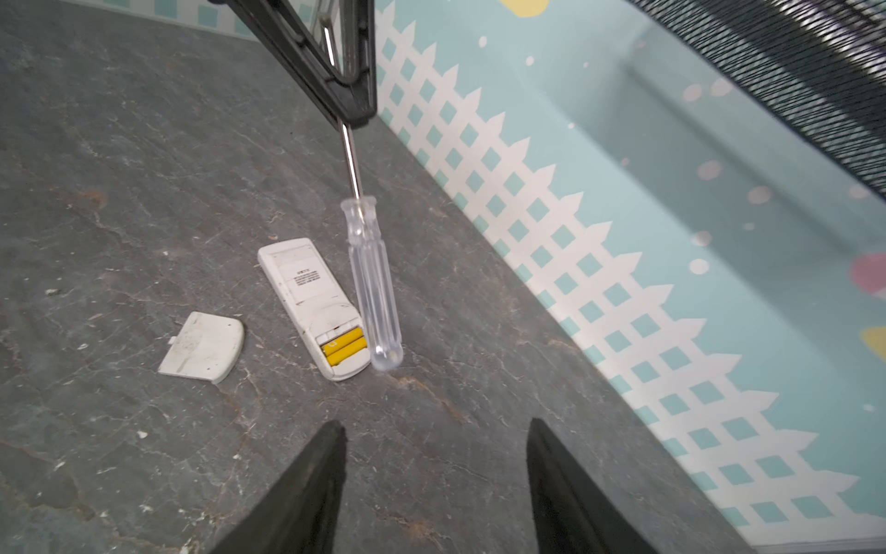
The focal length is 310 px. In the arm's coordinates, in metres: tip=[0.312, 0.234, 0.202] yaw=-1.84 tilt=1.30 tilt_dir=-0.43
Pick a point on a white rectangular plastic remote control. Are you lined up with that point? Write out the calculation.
White rectangular plastic remote control: at (321, 310)
Spot straight below the gripper: (287, 531)
Gap right in the image ≈ -0.022 m, ignoring height (the point only appears right of the landing spot because of the viewpoint)
Gap up in the image ≈ 0.152 m
Image right, in the arm's axes = (cos(yaw), sin(yaw)) = (cos(-1.84), sin(-1.84)) = (-0.266, -0.964)
Image up, in the arm's axes = (-sin(yaw), cos(yaw)) = (0.964, -0.266)
Move = gap right × image right + gap up × image up = -0.022 × (-0.266, -0.964) + 0.152 × (0.964, -0.266) = (0.152, -0.019) m
Goal = tip + move = (0.312, 0.234) + (0.152, -0.019) = (0.464, 0.215) m
Length of the move = √(0.152² + (-0.019)²) = 0.153 m
Lined up (within 0.02 m)? 0.153 ≥ 0.02, so no
